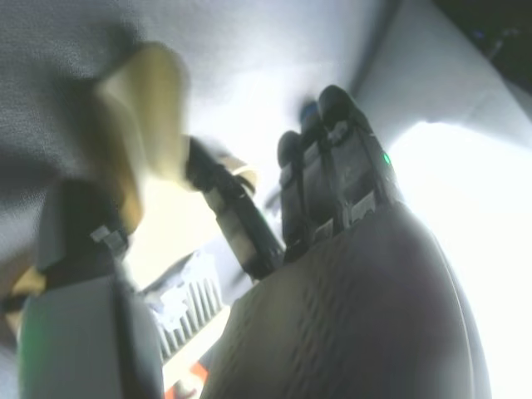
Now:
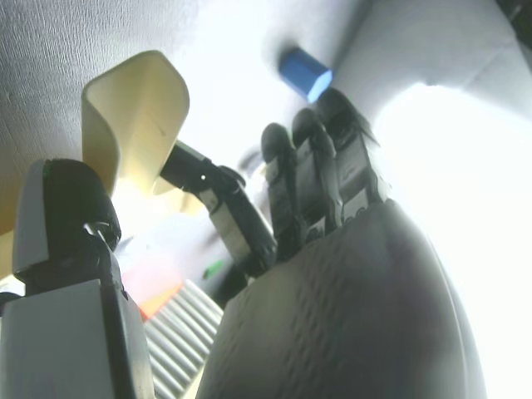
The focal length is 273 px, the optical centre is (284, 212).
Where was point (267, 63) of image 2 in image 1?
[289, 117]
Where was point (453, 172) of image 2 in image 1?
[463, 198]
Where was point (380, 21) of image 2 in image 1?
[380, 73]
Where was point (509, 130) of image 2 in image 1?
[509, 156]
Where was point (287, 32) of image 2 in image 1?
[306, 92]
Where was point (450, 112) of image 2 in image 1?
[453, 145]
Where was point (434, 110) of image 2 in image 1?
[437, 144]
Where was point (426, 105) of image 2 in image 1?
[430, 141]
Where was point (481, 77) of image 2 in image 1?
[476, 113]
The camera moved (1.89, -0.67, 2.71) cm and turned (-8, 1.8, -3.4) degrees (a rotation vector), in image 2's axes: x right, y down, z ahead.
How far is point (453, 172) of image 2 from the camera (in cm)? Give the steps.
Match in image 1: (463, 198)
Lens distortion: small
Without the rotation = (463, 198) rotated by (8, -1.8, 3.4) degrees = (455, 170)
Disparity in x = 455 − 453 = 2 px, too small to triangulate
Depth ≈ 33.9 cm
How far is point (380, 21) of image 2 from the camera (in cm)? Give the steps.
Match in image 1: (380, 73)
Lens distortion: small
Without the rotation = (380, 73) rotated by (8, -1.8, 3.4) degrees = (388, 29)
Disparity in x = 388 − 380 = 8 px, too small to triangulate
Depth ≈ 30.6 cm
